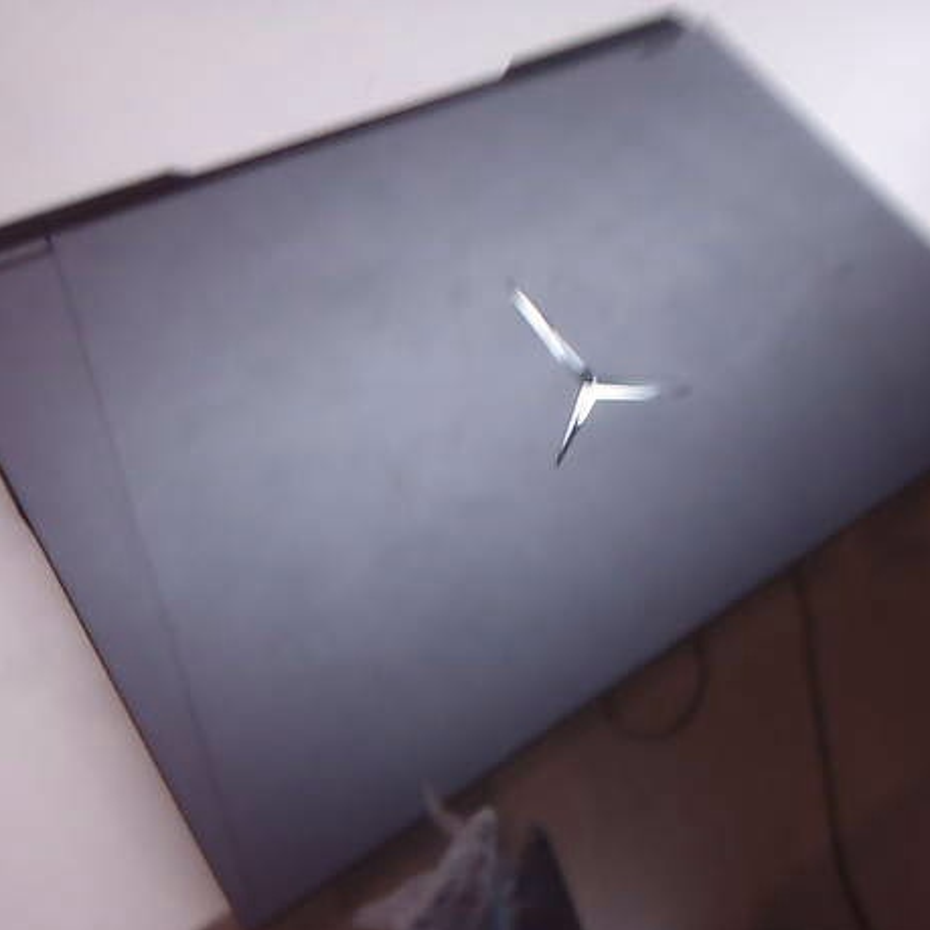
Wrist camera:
How much more must the gripper move forward for its fingers to be level with the laptop near column 392, row 424, in centimetres? -> roughly 22.7 cm
left/right distance from the fingertips to the laptop near column 392, row 424
Give it in centimetres. -> 6.5 cm left
